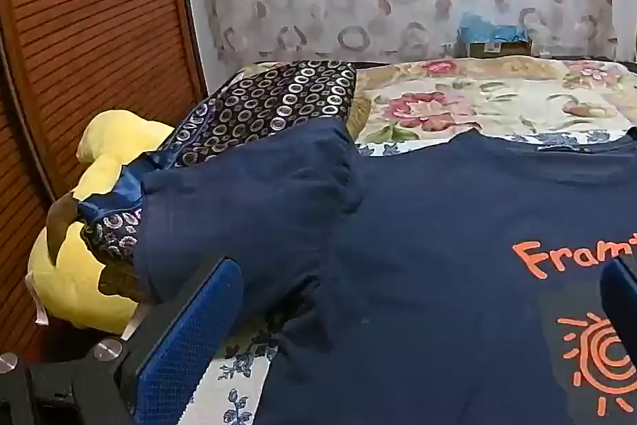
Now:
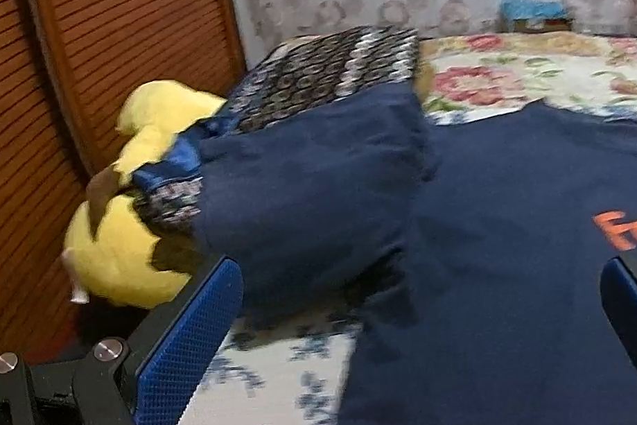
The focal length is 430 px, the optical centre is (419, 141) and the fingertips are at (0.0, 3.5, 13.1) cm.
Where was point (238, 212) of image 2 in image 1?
[175, 242]
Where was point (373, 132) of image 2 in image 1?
[299, 166]
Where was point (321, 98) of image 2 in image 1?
[256, 132]
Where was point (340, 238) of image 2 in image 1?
[262, 268]
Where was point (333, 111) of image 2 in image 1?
[265, 146]
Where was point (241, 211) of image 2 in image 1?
[177, 241]
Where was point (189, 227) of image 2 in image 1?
[130, 255]
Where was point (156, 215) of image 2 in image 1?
[102, 243]
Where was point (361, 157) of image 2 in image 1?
[286, 191]
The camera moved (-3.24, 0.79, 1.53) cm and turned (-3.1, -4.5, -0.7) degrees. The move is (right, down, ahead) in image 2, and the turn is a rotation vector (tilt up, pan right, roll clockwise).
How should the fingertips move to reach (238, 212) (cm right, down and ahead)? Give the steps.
Match in image 1: (175, 242)
Lens distortion: too large to triangulate
Depth by eye ≈ 23.9 cm
Right of the camera ≈ -10.8 cm
Down from the camera ≈ 4.3 cm
Offset = (right, down, depth) - fingertips = (-10.8, 4.3, 23.9) - (0.0, 3.5, 13.1) = (-10.8, 0.8, 10.8) cm
Between the fingers? no
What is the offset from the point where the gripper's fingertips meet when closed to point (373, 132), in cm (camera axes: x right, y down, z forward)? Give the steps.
Match in image 1: (299, 166)
Lens distortion: too large to triangulate
Depth by eye ≈ 30.4 cm
Right of the camera = (x - centre x) * depth / focal length = (373 - 419) * 30.4 / 430 = -3.3 cm
Down from the camera = (y - centre y) * depth / focal length = (132 - 141) * 30.4 / 430 = -0.6 cm
Offset = (right, down, depth) - fingertips = (-3.3, -0.6, 30.4) - (0.0, 3.5, 13.1) = (-3.3, -4.1, 17.3) cm
Between the fingers? no
